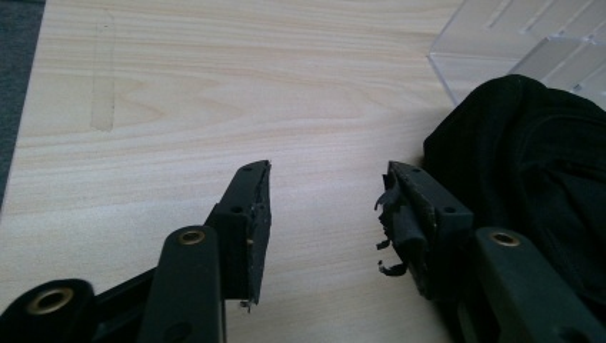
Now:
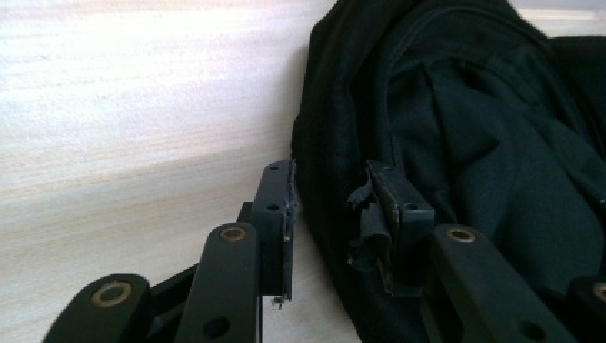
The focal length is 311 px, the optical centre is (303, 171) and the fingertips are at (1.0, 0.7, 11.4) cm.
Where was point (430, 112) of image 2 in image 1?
[568, 207]
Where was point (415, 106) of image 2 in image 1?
[548, 202]
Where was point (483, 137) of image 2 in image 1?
out of view
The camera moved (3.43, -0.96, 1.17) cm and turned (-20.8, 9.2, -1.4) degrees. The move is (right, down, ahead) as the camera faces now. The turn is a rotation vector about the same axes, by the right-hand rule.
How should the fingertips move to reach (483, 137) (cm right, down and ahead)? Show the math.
Same point in image 1: out of view, so can't triangulate
Estimated depth ~ 13.4 cm
Right of the camera = (x - centre x) * depth / focal length = (483 - 303) * 13.4 / 311 = 7.8 cm
Down from the camera = (y - centre y) * depth / focal length = (137 - 171) * 13.4 / 311 = -1.5 cm
Offset = (right, down, depth) - fingertips = (7.8, -1.5, 13.4) - (1.0, 0.7, 11.4) = (6.8, -2.2, 2.0) cm
If I closed now, would that point be between the fingertips? no
